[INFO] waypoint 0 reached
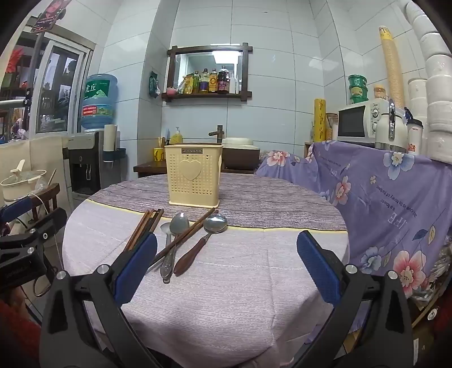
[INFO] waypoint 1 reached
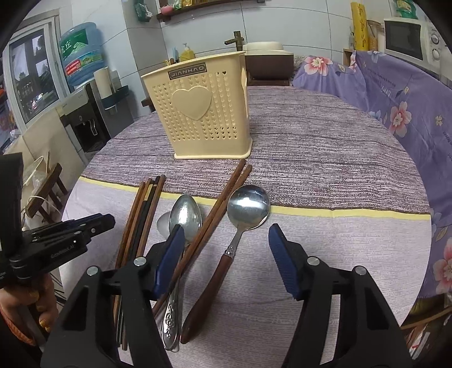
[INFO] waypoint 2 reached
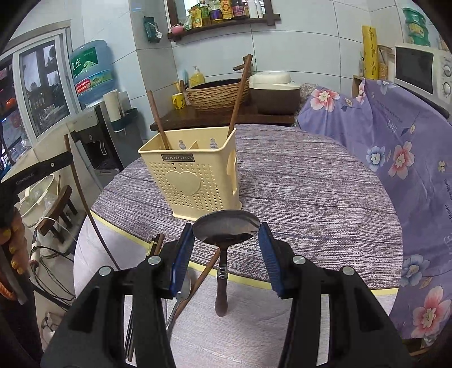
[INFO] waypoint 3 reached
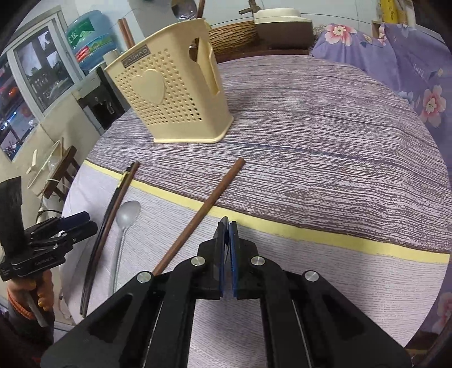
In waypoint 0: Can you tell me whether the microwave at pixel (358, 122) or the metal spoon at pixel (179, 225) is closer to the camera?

The metal spoon.

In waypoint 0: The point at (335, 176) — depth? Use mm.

~858 mm.

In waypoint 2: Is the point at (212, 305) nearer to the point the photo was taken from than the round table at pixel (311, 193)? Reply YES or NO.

YES.

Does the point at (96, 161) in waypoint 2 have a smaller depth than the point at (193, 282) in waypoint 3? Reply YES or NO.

NO.

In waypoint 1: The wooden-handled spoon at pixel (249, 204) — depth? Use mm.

~174 mm.

